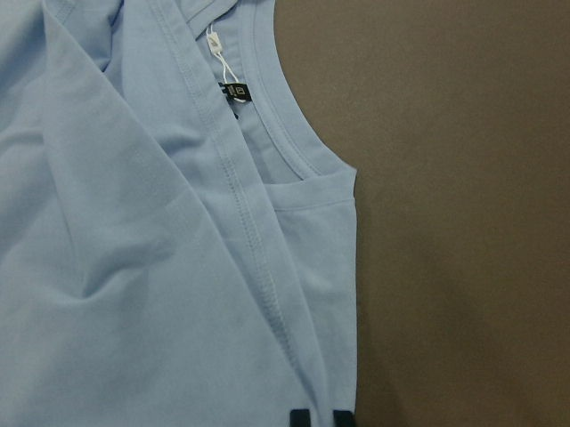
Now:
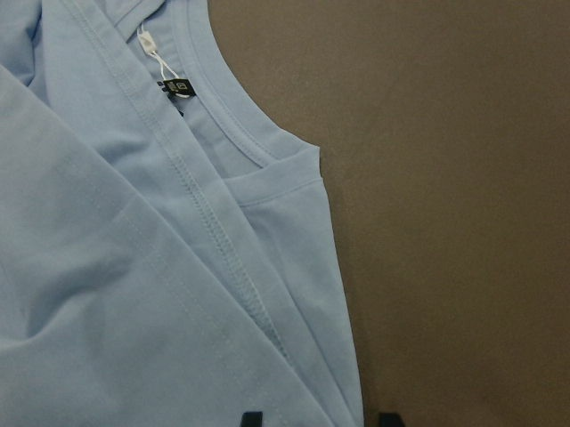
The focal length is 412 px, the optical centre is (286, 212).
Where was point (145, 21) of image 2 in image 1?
[215, 22]
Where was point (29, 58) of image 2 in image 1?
[108, 44]
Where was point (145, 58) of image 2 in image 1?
[210, 58]
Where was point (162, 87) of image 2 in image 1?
[222, 88]
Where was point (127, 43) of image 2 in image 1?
[196, 40]
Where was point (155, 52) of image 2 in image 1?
[220, 54]
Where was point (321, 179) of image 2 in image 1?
[353, 199]
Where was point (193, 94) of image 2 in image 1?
[249, 100]
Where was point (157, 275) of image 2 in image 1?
[196, 262]
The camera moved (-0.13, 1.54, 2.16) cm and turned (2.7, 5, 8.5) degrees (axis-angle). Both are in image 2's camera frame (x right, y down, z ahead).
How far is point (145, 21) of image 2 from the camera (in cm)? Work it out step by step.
Same point in image 1: (215, 22)
Lens distortion: small
With the camera's turn undone = (215, 22) rotated by (-2.7, -5, -8.5) degrees = (153, 56)
Parallax in y = 56 - 21 = 35 px
Pixels from centre = 56 - 212 = -156 px
Depth = (focal length * move down - pixels from centre * move ahead) / parallax = (412 * 1.54 - (-156) * 2.16) / 35 = (634.48 - (-336.96)) / 35 = 971.44 / 35 = 27.8 cm
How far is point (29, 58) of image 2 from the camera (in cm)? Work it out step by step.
Same point in image 1: (108, 44)
Lens distortion: small
With the camera's turn undone = (108, 44) rotated by (-2.7, -5, -8.5) degrees = (45, 91)
Parallax in y = 91 - 58 = 33 px
Pixels from centre = 91 - 212 = -121 px
Depth = (focal length * move down - pixels from centre * move ahead) / parallax = (412 * 1.54 - (-121) * 2.16) / 33 = (634.48 - (-261.36)) / 33 = 895.84 / 33 = 27.1 cm
